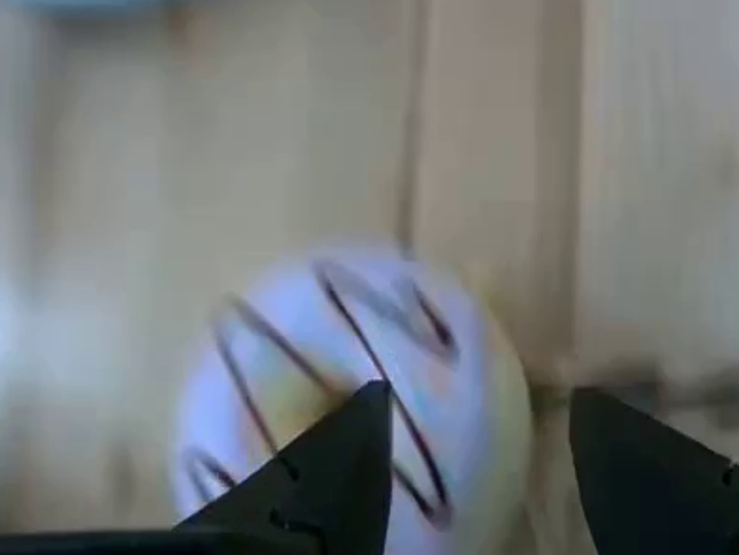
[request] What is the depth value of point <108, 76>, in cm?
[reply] 20.5 centimetres
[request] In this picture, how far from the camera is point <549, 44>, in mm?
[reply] 159 millimetres
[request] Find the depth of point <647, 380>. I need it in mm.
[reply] 138 millimetres
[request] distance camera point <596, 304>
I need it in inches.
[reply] 5.7 inches
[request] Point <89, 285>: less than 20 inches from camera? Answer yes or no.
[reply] Yes
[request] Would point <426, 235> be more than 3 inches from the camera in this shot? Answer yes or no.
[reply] Yes
